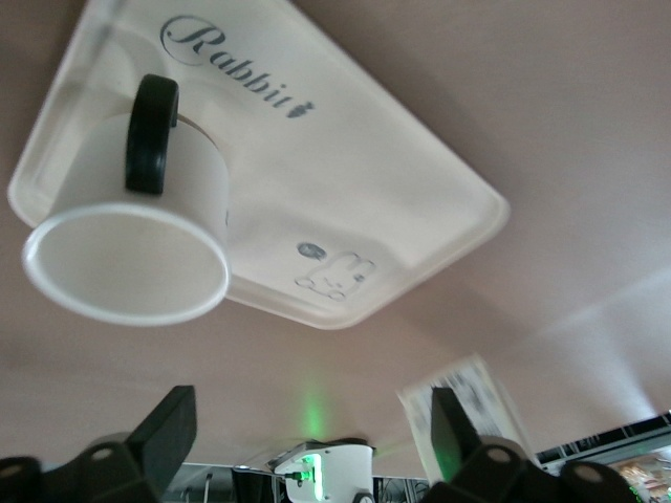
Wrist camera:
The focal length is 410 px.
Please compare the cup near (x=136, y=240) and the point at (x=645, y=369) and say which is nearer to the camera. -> the cup near (x=136, y=240)
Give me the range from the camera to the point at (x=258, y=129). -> approximately 24.4 centimeters
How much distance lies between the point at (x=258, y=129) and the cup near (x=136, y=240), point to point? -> approximately 9.9 centimeters
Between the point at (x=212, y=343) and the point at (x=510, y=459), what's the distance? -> approximately 37.6 centimeters
